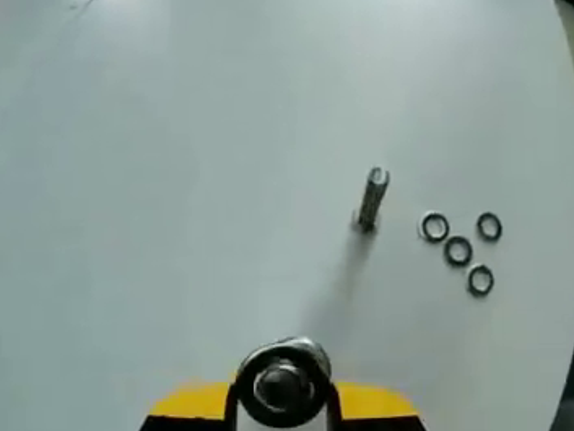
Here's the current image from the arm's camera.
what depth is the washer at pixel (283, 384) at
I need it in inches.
approx. 4.6 in
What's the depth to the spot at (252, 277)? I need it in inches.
approx. 7.8 in
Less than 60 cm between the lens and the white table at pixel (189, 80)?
yes
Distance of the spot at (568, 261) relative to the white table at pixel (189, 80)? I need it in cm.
approx. 31.6 cm
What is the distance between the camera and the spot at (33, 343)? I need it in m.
approx. 0.198 m
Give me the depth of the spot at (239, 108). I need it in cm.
approx. 24.2 cm
